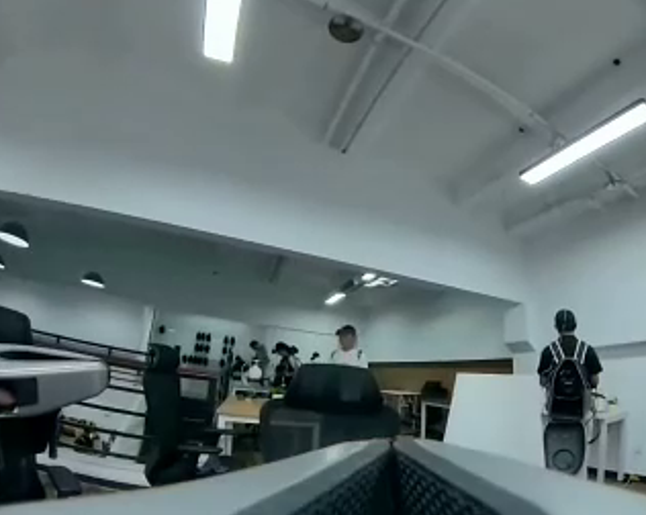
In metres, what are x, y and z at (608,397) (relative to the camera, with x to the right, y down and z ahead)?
(3.165, 1.574, 2.325)

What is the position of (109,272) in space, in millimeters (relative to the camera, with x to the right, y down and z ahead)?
(-4091, 220, 5565)

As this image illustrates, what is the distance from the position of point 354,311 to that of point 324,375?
16.769 ft

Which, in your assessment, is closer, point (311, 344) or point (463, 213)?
point (463, 213)

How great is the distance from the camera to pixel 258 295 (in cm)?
570.5

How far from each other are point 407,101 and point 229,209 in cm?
191.8

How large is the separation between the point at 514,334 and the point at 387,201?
2.55 metres

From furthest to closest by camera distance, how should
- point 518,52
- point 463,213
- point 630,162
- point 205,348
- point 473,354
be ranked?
point 205,348 → point 473,354 → point 463,213 → point 630,162 → point 518,52

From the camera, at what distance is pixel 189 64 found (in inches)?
108.44

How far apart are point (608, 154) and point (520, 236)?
1848 millimetres

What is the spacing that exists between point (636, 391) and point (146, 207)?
517.2 cm

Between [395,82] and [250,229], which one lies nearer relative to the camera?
[395,82]

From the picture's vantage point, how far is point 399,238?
329.0 cm

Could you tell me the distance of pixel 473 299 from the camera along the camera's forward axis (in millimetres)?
4878

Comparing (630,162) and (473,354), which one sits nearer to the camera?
(630,162)

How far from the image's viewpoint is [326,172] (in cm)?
323.6

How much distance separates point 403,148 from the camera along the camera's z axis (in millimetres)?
3317

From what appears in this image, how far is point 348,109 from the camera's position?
294.7 centimetres

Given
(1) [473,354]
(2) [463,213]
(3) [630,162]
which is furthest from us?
(1) [473,354]

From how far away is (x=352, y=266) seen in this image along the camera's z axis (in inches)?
121.40

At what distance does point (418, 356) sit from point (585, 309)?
148.88 inches

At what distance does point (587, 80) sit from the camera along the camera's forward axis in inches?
73.46

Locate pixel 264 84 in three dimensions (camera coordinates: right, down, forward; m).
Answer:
(-0.614, -1.680, 2.902)
